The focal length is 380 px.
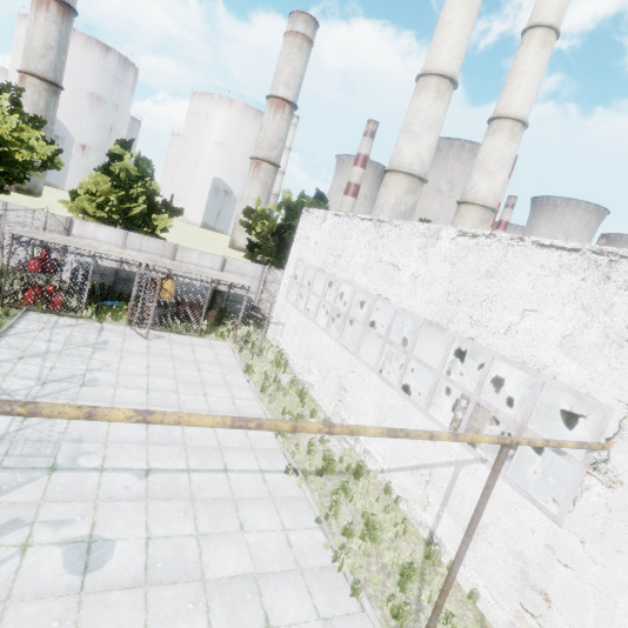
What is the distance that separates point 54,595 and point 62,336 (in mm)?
10858

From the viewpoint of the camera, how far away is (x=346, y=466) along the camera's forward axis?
1189cm

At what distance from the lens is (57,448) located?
8.93m

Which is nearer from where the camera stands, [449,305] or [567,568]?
[567,568]

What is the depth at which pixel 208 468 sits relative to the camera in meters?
10.0

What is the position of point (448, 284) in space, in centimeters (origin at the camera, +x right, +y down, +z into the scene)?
(382, -88, 1089)

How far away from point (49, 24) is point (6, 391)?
6481 centimetres

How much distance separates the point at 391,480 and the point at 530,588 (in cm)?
427

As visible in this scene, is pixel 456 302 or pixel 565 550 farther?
pixel 456 302

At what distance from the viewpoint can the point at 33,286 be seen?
15579mm

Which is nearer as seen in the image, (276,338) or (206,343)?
(206,343)

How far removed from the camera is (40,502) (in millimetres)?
7468

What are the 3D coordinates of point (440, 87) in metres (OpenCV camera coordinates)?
(7.88, -14.21, 23.20)

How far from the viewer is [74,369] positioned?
1248 cm

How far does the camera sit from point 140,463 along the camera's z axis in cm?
936

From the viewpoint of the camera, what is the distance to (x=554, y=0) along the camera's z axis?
81.8ft

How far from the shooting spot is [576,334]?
7759mm

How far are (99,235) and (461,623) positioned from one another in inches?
888

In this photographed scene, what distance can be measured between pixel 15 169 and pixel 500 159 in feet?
105

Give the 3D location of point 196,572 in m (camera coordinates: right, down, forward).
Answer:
(-2.21, 4.81, 7.23)

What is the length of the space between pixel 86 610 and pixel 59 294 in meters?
14.2

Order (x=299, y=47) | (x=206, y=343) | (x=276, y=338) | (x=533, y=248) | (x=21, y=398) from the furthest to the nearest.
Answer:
(x=299, y=47)
(x=276, y=338)
(x=206, y=343)
(x=21, y=398)
(x=533, y=248)

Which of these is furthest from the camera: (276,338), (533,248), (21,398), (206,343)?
(276,338)
